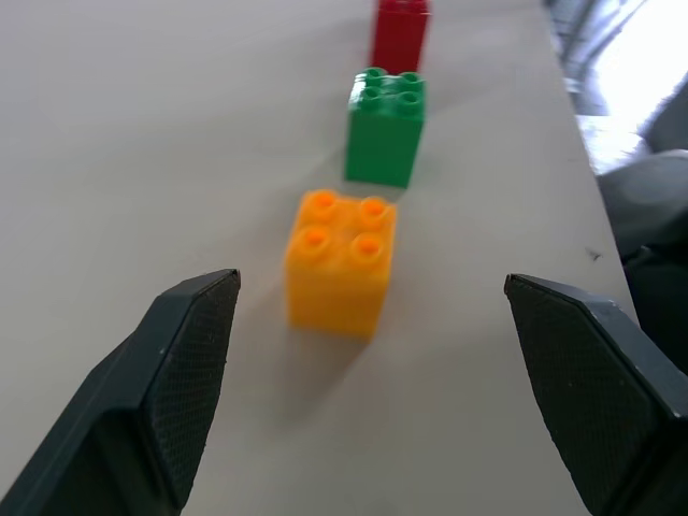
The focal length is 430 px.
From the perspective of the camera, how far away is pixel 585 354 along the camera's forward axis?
71 millimetres

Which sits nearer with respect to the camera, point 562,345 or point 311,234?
point 562,345

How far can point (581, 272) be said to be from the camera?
190mm

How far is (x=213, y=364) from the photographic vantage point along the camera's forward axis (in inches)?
3.15

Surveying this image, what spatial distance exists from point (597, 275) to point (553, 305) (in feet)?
0.43

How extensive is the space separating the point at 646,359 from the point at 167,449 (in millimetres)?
74

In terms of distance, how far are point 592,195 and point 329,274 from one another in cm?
17.1

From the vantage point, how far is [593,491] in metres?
0.07

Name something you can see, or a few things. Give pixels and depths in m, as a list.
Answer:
- orange-yellow cube [339, 262]: 0.132 m

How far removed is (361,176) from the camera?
210mm

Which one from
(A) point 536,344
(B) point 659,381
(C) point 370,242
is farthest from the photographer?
(C) point 370,242

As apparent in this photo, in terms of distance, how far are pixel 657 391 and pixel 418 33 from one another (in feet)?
0.77

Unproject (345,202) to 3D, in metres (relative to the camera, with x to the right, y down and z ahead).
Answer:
(0.001, -0.019, 0.144)

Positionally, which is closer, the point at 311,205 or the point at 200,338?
the point at 200,338

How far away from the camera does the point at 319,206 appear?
14.2cm

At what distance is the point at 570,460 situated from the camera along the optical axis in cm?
7.6

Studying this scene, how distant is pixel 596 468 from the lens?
0.07 m

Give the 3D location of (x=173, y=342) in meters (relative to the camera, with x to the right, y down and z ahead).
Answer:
(-0.027, 0.013, 0.066)
